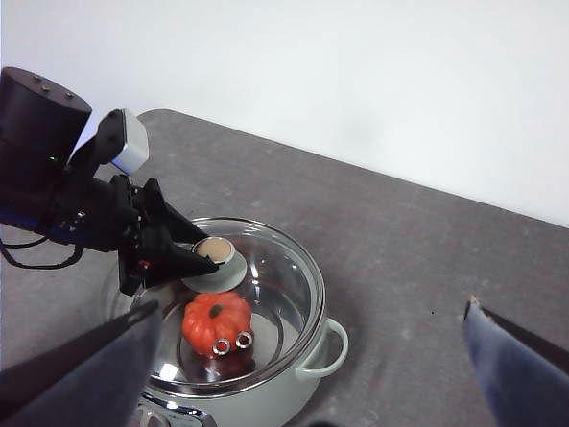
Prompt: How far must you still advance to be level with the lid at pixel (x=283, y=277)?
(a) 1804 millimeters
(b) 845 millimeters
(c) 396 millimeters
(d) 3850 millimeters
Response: c

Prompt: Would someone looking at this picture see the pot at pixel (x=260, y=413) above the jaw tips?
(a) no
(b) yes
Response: a

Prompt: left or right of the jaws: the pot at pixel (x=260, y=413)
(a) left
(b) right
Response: a

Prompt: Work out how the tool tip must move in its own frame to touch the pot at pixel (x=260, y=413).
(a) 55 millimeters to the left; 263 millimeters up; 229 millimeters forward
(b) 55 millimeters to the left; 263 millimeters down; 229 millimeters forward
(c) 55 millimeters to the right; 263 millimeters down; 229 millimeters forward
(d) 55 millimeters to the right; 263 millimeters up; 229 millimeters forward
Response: b

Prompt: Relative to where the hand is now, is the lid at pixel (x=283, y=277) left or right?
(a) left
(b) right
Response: a

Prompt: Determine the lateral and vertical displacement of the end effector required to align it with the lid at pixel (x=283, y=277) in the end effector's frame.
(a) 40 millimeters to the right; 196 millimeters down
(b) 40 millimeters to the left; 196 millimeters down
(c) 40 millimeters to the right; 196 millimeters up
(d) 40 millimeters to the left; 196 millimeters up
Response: b

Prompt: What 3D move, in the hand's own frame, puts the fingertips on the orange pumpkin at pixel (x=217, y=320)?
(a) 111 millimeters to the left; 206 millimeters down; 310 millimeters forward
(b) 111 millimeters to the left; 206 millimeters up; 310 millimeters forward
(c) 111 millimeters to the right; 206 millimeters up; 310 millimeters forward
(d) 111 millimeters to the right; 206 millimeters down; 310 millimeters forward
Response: a

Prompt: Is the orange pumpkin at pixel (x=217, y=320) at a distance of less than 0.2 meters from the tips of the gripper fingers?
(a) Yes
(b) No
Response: b

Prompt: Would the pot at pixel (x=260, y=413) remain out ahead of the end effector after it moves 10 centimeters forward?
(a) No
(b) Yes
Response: b

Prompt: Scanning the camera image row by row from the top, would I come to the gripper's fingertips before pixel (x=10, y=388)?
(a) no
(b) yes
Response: b

